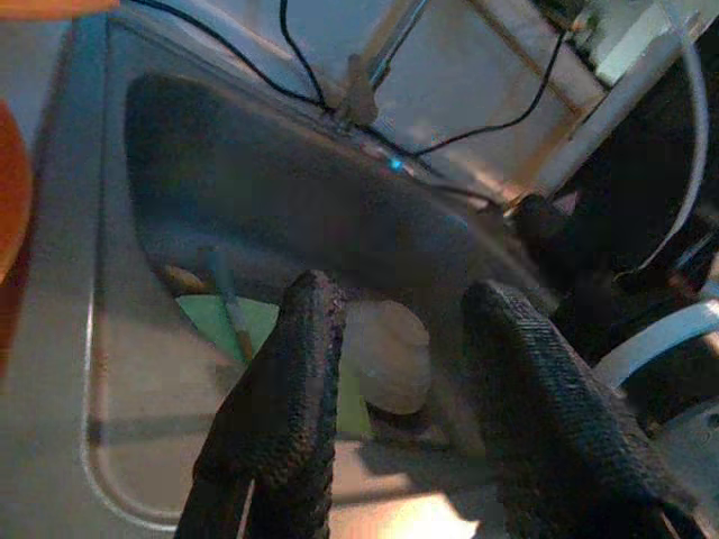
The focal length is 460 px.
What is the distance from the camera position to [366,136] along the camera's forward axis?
56.6 cm

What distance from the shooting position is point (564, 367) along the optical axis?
0.067m

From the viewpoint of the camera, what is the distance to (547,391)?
0.064 metres

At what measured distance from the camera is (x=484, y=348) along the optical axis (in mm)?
83

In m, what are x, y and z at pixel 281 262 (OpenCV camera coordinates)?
(-0.095, -0.017, 0.525)

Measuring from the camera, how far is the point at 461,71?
57.0 cm

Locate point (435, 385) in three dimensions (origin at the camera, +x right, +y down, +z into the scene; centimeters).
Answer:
(8.9, 13.4, 55.8)

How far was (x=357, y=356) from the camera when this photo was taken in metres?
0.481

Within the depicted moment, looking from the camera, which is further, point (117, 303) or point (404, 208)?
point (404, 208)

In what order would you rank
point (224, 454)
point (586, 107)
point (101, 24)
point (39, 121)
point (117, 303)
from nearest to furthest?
point (224, 454), point (117, 303), point (39, 121), point (101, 24), point (586, 107)

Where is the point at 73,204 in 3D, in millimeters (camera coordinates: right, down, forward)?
(-119, -30, 184)

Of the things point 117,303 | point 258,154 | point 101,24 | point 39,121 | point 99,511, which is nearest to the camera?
point 99,511

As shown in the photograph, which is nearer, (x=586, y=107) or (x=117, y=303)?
(x=117, y=303)

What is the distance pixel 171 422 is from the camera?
14.1 centimetres

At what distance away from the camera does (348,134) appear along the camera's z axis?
504 mm

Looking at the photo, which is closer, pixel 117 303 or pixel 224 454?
pixel 224 454

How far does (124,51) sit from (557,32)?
508mm

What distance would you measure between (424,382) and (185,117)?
0.363m

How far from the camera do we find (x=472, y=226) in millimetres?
574

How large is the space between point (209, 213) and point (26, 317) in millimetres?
329

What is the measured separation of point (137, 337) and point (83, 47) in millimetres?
235

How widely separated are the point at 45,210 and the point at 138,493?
0.377ft

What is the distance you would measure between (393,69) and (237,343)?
14.45 inches
